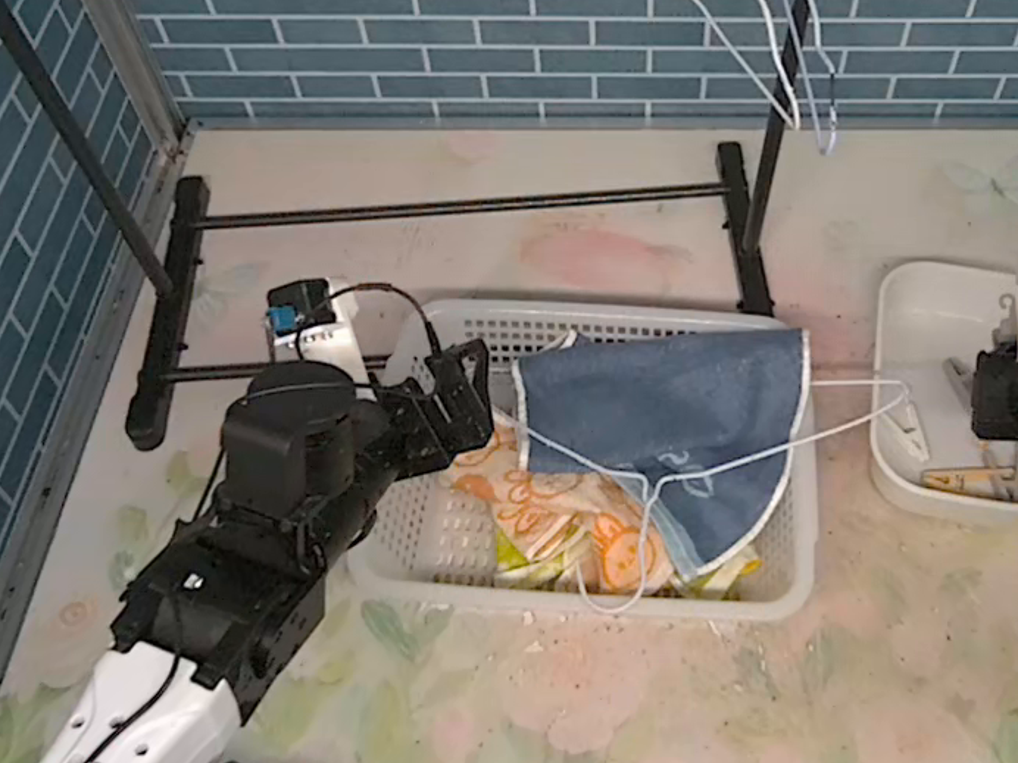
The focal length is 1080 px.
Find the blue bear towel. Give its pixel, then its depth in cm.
(708, 425), 89.4 cm
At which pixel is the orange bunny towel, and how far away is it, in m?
(606, 531), 0.825 m
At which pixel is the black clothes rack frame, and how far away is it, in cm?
(174, 233), 111.7 cm
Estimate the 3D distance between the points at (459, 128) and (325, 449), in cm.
72.6
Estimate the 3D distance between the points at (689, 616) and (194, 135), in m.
0.783
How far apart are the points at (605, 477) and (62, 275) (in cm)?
58.7
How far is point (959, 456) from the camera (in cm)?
96.9
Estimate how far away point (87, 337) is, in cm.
111.0
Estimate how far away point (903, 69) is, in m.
1.214
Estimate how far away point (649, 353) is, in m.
0.928
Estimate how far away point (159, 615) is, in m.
0.537
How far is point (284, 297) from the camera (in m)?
0.674
